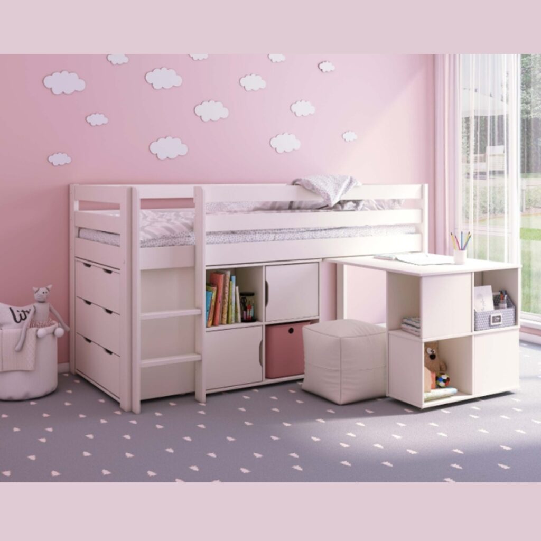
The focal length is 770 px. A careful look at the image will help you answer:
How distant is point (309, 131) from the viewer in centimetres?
471

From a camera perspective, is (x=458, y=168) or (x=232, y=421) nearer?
(x=232, y=421)

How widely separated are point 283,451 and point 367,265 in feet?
3.87

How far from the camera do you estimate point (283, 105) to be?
461 centimetres

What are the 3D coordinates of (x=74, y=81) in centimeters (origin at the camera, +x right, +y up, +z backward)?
(-100, 97, -393)

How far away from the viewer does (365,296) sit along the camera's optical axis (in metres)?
5.01

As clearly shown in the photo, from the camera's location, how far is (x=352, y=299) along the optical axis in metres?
4.93

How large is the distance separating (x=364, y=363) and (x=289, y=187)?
96 centimetres

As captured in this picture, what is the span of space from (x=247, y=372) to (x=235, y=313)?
0.30m

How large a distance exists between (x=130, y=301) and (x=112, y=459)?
2.62ft

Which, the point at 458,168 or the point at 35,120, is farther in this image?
the point at 458,168

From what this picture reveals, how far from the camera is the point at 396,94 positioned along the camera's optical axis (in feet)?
16.5

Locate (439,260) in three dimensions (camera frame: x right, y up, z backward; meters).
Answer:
(0.82, 0.05, -3.71)

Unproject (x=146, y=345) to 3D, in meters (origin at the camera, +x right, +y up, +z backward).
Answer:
(-0.57, -0.34, -3.51)

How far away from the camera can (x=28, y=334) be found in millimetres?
3535

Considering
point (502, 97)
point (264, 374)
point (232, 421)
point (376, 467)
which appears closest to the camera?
point (376, 467)

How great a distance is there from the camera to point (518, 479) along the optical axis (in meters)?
2.56

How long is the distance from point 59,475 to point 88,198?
61.6 inches

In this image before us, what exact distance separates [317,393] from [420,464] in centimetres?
94

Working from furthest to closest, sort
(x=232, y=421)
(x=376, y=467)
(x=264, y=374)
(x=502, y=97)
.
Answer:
(x=502, y=97) → (x=264, y=374) → (x=232, y=421) → (x=376, y=467)

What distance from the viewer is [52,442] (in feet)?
9.73

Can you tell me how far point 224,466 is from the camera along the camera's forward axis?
2.70 m

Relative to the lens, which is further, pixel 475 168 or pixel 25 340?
pixel 475 168
